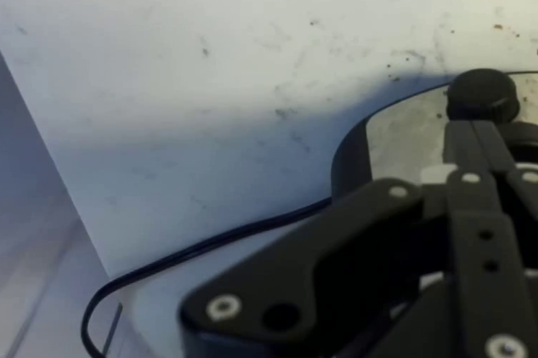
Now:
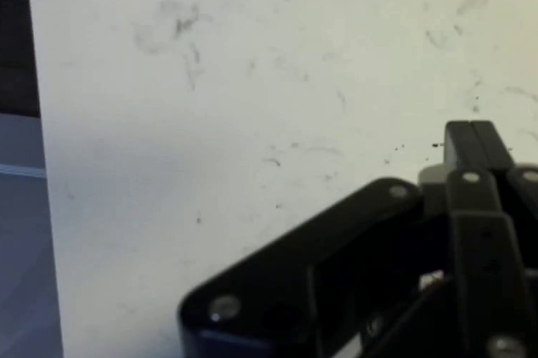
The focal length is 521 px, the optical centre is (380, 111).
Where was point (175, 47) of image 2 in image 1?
out of view
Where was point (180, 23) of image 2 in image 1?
out of view
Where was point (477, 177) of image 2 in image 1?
on the gripper
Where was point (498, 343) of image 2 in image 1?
on the gripper
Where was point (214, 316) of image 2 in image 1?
on the gripper
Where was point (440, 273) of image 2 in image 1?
on the gripper
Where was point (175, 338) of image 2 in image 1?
on the gripper
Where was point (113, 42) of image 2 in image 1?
out of view
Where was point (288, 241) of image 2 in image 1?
on the gripper
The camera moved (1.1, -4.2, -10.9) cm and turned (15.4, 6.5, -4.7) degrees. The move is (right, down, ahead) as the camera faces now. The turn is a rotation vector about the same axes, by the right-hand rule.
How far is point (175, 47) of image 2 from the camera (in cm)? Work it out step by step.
In image 1: out of view, so can't triangulate
Depth ≈ 28.8 cm
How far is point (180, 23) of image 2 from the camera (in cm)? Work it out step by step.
In image 1: out of view, so can't triangulate
Depth ≈ 28.3 cm
